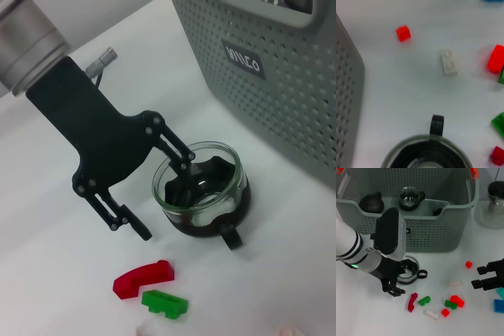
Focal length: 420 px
Calculate the distance from point (296, 69) to the teacup at (203, 190). No need to be exact.
146 mm
What's the distance to the teacup at (203, 190) from the camera position? No need to be exact.
380 mm
What's the camera depth reading for point (59, 209)? No need to be exact.
461 mm
So how far away from us is point (296, 69) in this picture? No need to be exact.
269 mm
